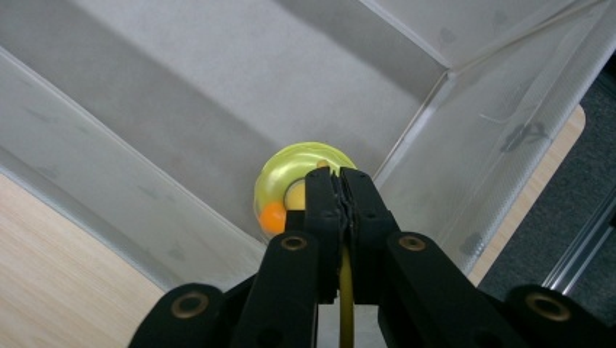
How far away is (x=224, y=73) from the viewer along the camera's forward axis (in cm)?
32.3

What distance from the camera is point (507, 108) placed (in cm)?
18.8

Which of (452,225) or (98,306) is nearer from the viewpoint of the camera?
(452,225)

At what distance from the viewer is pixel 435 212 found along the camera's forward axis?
0.19 m

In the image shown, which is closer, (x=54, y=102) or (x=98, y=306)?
(x=54, y=102)

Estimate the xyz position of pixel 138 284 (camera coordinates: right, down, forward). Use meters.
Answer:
(-0.171, 0.113, 0.319)

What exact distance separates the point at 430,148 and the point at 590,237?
111.4 cm

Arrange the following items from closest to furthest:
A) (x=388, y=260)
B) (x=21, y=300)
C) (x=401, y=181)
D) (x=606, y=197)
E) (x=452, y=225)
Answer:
(x=388, y=260)
(x=452, y=225)
(x=401, y=181)
(x=21, y=300)
(x=606, y=197)

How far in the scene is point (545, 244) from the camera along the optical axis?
998mm

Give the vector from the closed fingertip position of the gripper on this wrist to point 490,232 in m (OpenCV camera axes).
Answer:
(0.071, 0.019, 0.024)

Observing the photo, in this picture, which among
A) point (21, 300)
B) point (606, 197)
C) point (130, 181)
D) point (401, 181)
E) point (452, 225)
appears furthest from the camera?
point (606, 197)

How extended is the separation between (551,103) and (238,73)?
0.867 feet

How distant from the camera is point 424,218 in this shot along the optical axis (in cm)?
19.6

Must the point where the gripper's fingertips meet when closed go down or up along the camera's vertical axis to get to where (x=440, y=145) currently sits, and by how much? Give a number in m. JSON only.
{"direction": "up", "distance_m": 0.029}

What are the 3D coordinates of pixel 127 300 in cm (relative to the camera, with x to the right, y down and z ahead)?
(-18.3, 12.9, 31.8)

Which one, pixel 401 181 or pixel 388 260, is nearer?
pixel 388 260

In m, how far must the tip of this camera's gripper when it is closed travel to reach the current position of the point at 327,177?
0.009

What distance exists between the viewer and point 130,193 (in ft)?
0.69

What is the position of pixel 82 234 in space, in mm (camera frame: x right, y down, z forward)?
(-228, 62, 318)

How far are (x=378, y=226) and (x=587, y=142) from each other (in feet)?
4.22

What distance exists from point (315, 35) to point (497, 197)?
0.25 m

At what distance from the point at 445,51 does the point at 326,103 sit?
0.13m

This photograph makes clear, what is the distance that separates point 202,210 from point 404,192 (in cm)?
19.1

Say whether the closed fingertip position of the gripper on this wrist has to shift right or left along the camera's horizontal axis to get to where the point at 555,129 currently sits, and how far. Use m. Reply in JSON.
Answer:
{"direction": "right", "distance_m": 0.102}

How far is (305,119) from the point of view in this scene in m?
0.33

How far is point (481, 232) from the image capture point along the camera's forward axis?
138 mm

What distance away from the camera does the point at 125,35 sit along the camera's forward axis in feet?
1.04
